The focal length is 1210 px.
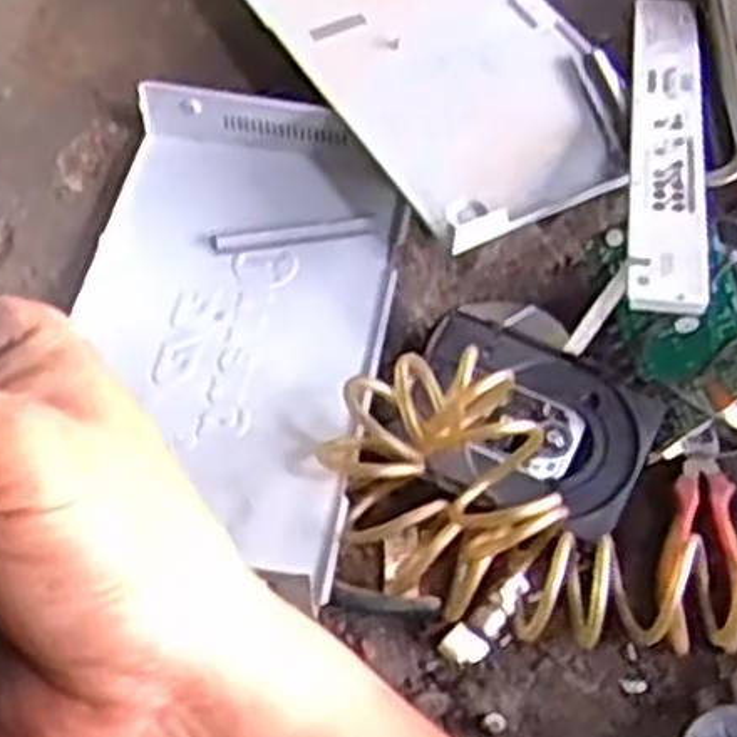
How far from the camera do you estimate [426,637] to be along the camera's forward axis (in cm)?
81.4

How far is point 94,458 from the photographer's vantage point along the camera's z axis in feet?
0.850

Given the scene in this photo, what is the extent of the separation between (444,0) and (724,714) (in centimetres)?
63.9

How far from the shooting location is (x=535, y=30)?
104.2 centimetres

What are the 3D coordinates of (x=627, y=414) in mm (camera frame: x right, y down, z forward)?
(186, 33, 861)

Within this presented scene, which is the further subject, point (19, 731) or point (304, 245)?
point (304, 245)

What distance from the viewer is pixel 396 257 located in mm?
973

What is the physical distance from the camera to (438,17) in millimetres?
1045

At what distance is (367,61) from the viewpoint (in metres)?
1.016

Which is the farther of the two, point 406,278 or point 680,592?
point 406,278

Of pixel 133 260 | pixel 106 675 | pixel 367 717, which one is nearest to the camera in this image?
pixel 106 675

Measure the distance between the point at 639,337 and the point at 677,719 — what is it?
0.904 feet

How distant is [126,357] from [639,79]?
482 mm

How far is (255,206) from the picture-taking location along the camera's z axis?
3.263 feet

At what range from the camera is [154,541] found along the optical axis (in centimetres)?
26.0

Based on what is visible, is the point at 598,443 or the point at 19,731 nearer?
the point at 19,731

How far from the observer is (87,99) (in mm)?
1069

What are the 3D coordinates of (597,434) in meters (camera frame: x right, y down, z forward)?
(0.163, 0.047, 0.856)

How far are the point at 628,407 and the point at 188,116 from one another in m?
0.441

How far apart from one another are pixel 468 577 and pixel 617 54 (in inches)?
19.60

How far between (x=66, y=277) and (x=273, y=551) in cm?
30.0

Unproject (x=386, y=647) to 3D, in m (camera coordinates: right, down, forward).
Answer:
(0.012, 0.188, 0.810)

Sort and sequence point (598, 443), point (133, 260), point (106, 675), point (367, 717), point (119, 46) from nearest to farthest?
point (106, 675) → point (367, 717) → point (598, 443) → point (133, 260) → point (119, 46)
